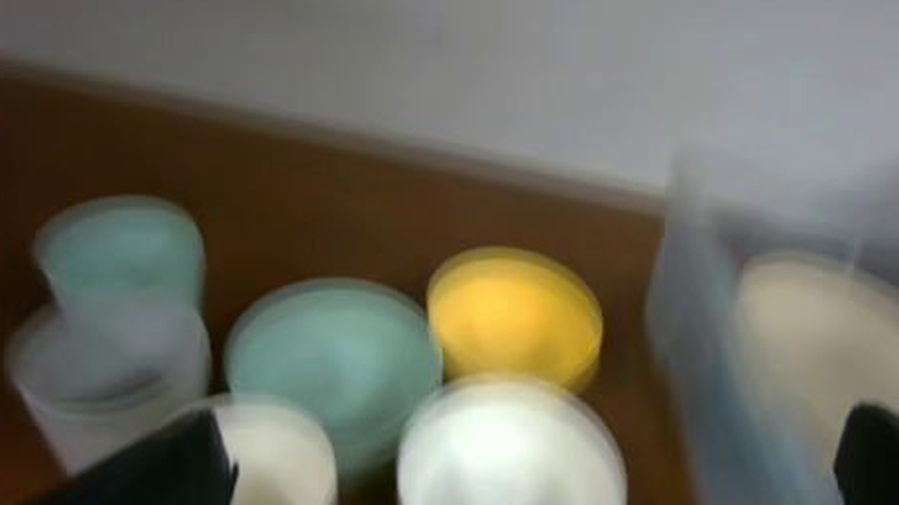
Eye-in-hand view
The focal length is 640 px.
If the teal bowl @ (331, 350) were picked up and set down at the yellow bowl @ (514, 309), which way would it have moved across the image: left or right?
[A] left
[B] right
B

Hey, if I nudge the gripper 50 centimeters forward, are the fingertips going to end up past the teal bowl @ (331, 350)?
[A] No
[B] Yes
B

